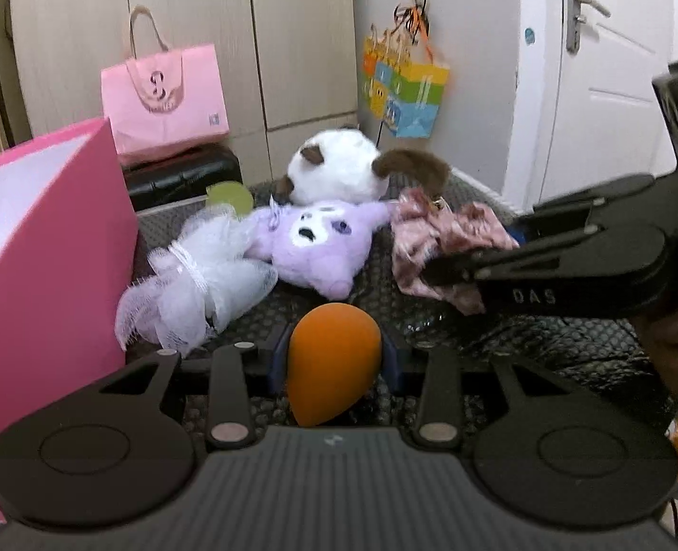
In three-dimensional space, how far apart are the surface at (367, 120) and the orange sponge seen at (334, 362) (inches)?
45 in

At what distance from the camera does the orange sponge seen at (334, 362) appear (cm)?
13 cm

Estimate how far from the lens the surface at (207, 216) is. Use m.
0.20 m

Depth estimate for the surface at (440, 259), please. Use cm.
18 cm

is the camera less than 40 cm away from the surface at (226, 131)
No

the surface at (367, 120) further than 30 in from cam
Yes

